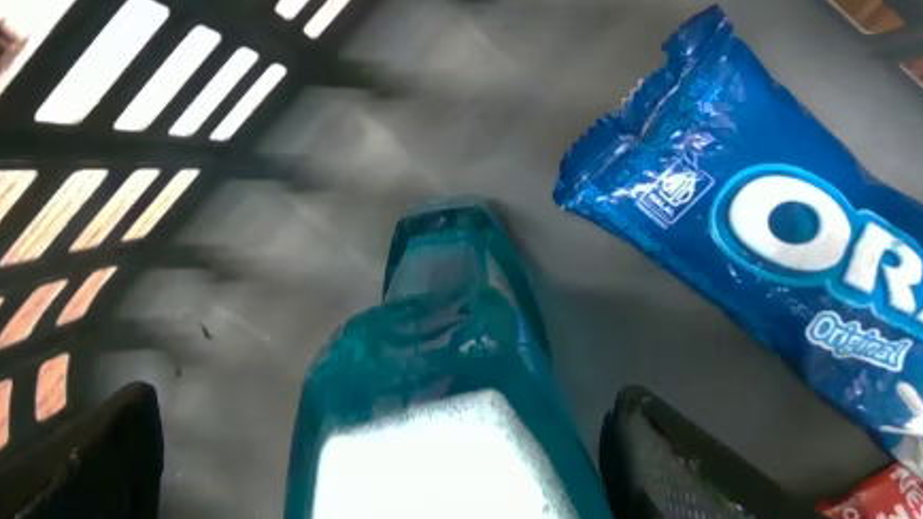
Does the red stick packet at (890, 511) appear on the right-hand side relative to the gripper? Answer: yes
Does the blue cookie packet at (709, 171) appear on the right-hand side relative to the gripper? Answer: yes
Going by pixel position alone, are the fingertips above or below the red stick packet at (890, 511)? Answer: above
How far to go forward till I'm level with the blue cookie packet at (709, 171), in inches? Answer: 3.1
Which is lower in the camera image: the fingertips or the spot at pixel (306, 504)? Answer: the spot at pixel (306, 504)
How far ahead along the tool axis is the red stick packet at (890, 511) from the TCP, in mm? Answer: 57
